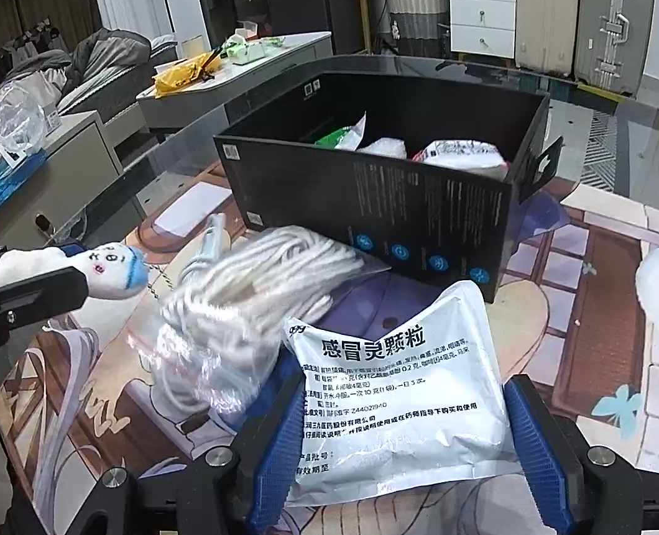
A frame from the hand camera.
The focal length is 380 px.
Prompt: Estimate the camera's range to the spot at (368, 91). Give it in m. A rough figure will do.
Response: About 0.27 metres

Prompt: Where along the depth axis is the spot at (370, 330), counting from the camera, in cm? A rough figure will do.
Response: About 19 centimetres

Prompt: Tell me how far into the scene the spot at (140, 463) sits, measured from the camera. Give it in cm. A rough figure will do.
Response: About 16 centimetres

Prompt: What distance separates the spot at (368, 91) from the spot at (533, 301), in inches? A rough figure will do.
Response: About 8 inches

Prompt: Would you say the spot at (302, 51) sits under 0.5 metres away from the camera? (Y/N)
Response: N

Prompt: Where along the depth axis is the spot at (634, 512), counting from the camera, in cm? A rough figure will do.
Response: About 4 centimetres

